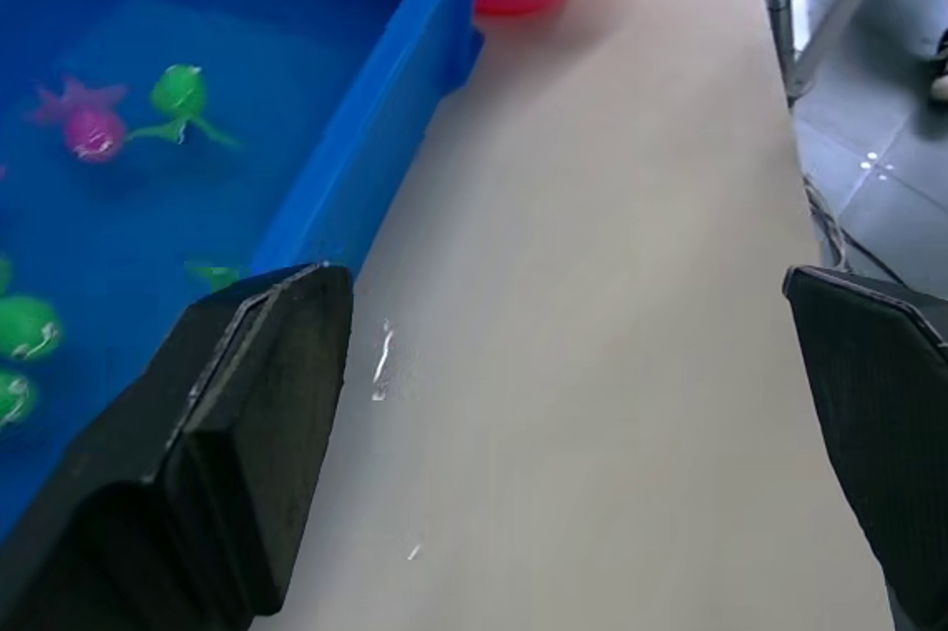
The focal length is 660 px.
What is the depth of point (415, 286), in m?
0.222
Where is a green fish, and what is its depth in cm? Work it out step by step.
Location: (178, 95)
Opposite edges: (182, 142), (185, 65)
Apparent size = √((185 − 182)² + (142 − 65)²) = 77 px
Actual size ≈ 2.5 cm
Distance = focal length × actual size ÷ apparent size = 660 × 2.5 ÷ 77 = 21.4 cm
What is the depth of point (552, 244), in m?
0.242
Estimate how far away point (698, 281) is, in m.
0.243
